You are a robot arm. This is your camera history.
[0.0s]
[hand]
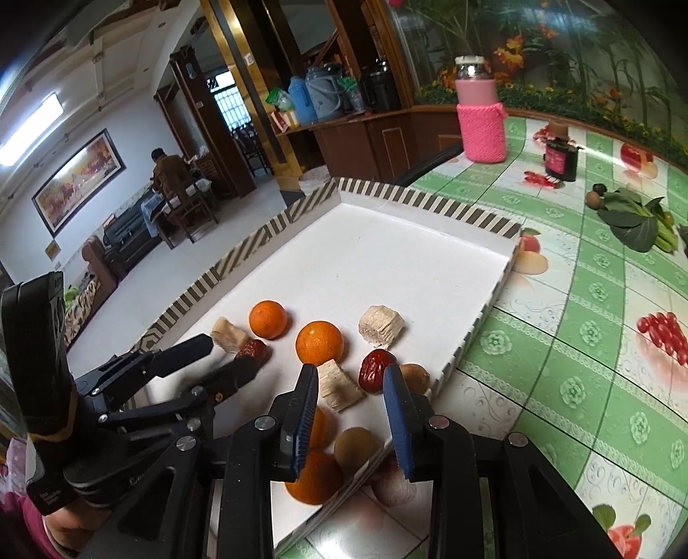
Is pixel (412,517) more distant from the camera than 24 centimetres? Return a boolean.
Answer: false
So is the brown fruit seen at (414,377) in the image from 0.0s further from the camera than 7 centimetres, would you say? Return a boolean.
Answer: true
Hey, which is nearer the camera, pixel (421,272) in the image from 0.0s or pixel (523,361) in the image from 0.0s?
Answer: pixel (523,361) in the image from 0.0s
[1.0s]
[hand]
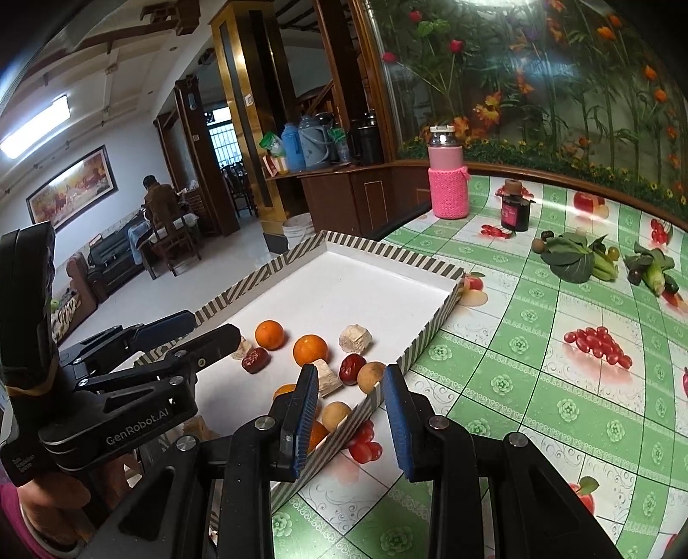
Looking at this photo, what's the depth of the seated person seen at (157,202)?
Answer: 223.3 centimetres
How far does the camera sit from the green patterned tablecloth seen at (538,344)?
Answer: 21.1 centimetres
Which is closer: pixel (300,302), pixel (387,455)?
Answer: pixel (387,455)
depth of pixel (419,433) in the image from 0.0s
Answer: 7.4 centimetres
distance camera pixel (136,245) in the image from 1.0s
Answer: 255.0 centimetres
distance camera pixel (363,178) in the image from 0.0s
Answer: 143.4 centimetres
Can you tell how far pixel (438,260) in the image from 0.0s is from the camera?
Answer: 21.8 centimetres
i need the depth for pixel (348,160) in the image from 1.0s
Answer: 146.1 centimetres
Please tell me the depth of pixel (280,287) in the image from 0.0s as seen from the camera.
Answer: 24.6 centimetres
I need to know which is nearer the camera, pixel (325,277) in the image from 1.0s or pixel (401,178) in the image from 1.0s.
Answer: pixel (325,277) in the image from 1.0s
